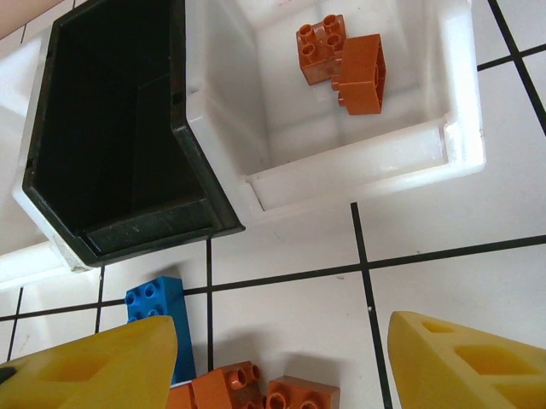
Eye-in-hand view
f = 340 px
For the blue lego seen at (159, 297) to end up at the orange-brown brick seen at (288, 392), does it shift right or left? Right
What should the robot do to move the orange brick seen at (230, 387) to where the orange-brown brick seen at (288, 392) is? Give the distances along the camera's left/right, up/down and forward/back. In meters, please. 0.028 meters to the right, 0.000 meters down, 0.004 meters back
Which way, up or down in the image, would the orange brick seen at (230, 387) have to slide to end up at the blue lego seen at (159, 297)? Up
